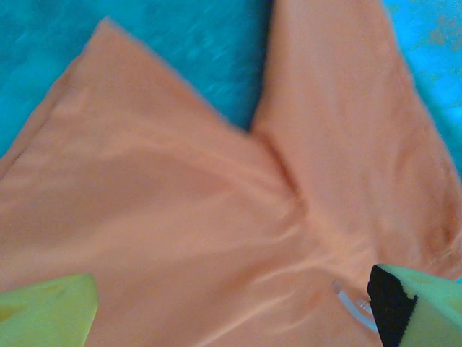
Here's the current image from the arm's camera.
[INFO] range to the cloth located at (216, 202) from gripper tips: 17 centimetres
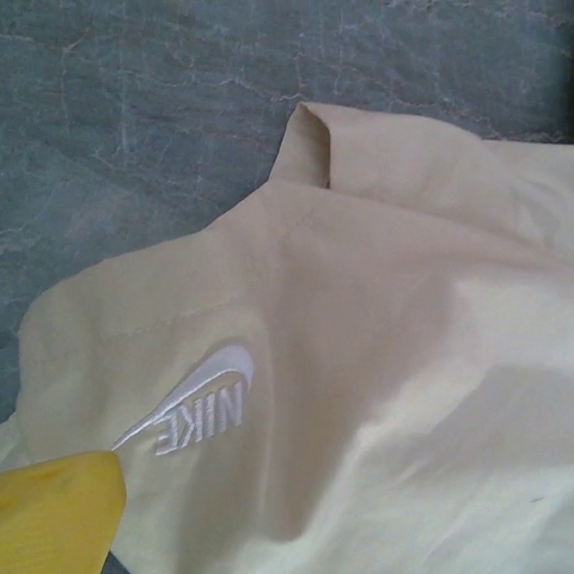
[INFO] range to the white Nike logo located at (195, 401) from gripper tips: 8 centimetres
